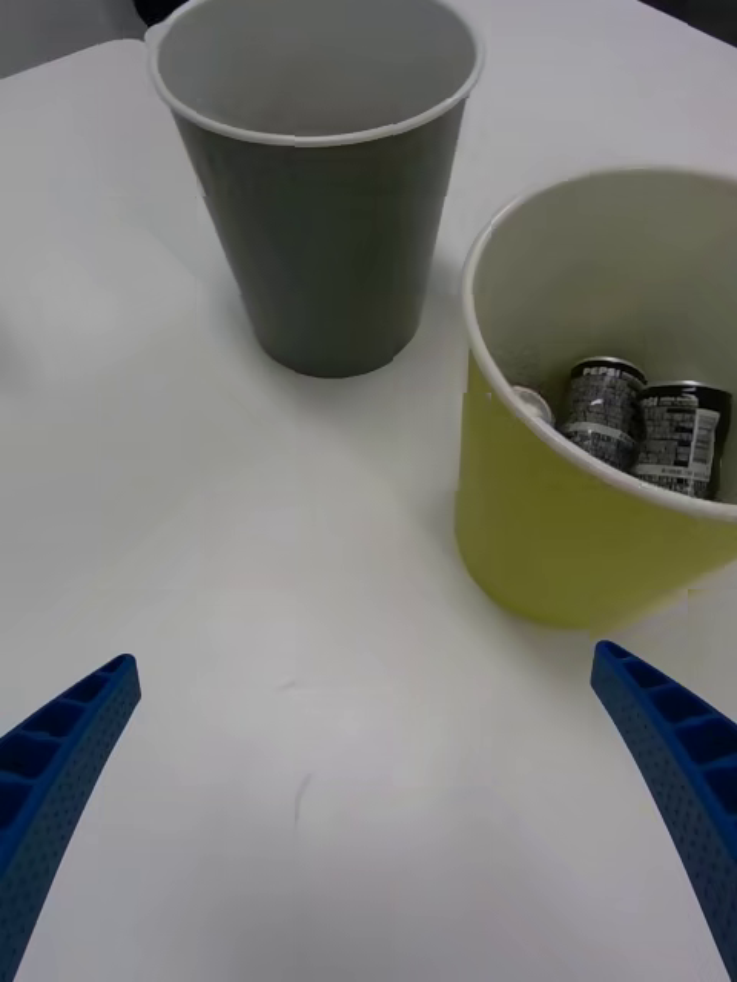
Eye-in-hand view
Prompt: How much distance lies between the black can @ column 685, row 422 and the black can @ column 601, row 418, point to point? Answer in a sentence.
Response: Going straight from the black can @ column 685, row 422 to the black can @ column 601, row 418 covers 2 inches.

